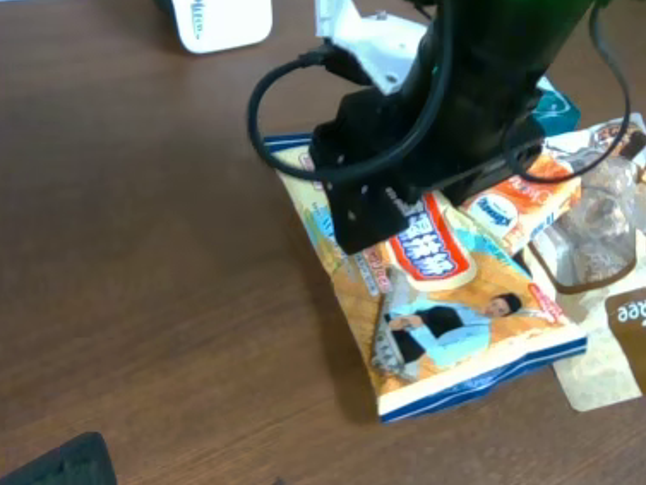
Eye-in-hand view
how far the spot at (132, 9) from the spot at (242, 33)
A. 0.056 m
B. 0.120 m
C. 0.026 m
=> B
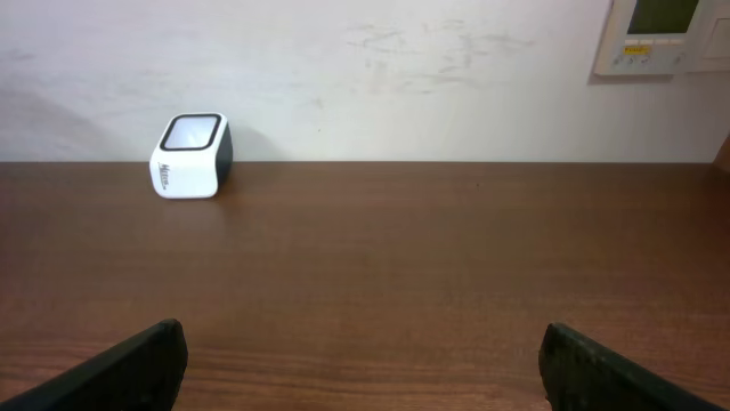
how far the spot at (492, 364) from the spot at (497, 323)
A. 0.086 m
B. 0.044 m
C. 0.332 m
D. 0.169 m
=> B
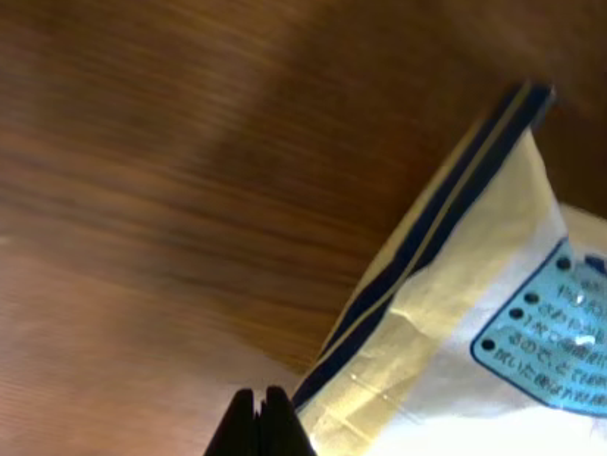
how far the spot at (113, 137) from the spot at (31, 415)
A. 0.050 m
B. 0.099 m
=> B
